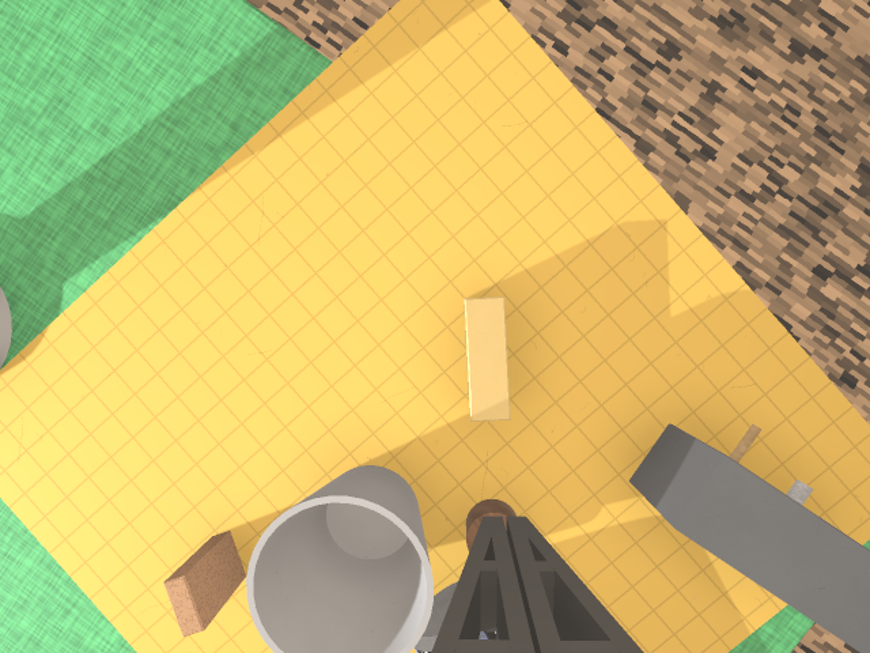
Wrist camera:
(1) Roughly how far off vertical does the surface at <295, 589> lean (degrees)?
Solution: 8
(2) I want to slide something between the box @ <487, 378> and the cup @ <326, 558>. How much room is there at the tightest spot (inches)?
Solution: 2.0
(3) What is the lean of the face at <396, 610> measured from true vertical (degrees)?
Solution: 8
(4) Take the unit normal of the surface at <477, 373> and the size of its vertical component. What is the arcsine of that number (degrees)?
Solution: 90
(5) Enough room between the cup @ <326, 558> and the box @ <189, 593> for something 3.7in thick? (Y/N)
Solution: N
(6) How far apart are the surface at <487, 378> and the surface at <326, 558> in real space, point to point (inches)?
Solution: 5.2
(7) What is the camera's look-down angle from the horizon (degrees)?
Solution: 87
